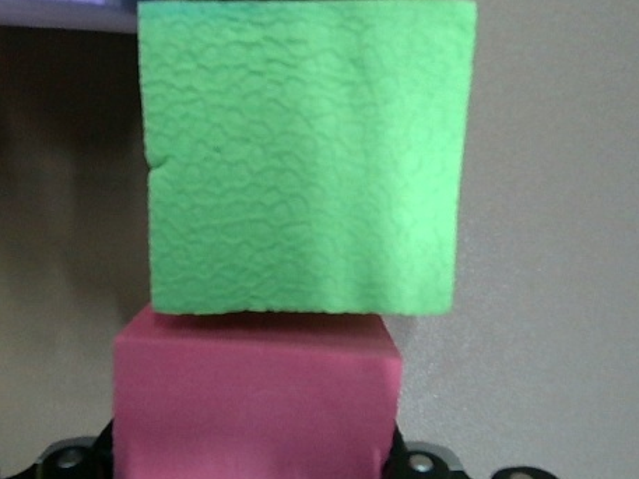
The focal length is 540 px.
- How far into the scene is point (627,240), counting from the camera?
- 167 millimeters.
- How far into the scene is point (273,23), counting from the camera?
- 93 millimeters.
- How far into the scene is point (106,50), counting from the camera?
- 147 millimeters.
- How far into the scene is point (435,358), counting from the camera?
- 174 millimeters.
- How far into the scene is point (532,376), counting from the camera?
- 177 millimeters.
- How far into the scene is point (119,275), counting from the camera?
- 164 millimeters.
